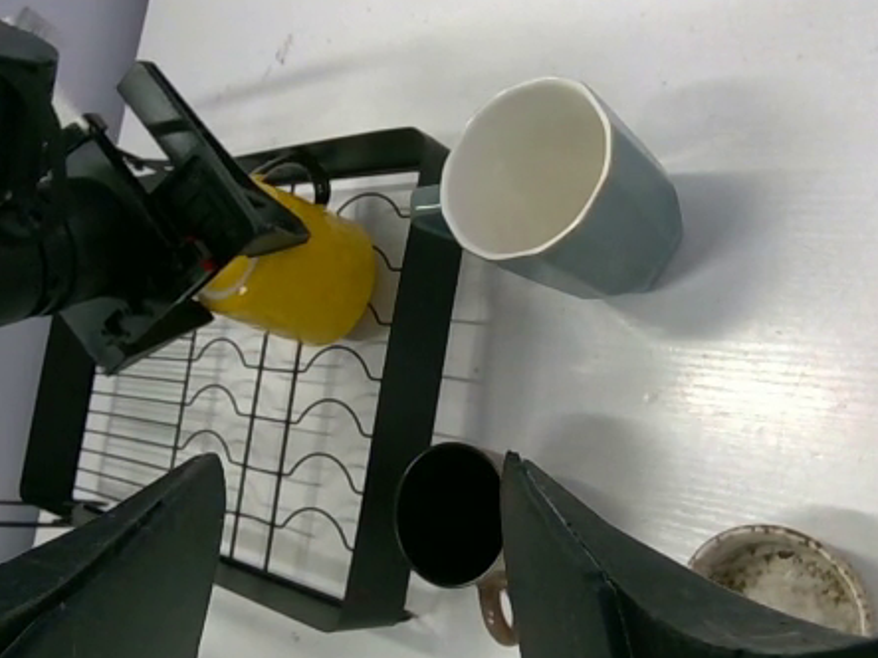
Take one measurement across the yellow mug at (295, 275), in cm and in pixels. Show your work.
Real size ~ 8.0 cm
Edge pixels: (269, 329), (328, 212)
Apparent size = sqrt((328 - 269)**2 + (329 - 212)**2) = 131 px
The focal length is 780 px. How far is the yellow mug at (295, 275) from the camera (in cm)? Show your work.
Distance from the camera = focal length * real size / apparent size = 780 * 8.0 / 131 = 47.6 cm
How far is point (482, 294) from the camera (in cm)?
47.5
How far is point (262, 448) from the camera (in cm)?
56.0
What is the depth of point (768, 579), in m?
0.340
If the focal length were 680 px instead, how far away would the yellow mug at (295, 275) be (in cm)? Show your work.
Distance from the camera = focal length * real size / apparent size = 680 * 8.0 / 131 = 41.5 cm
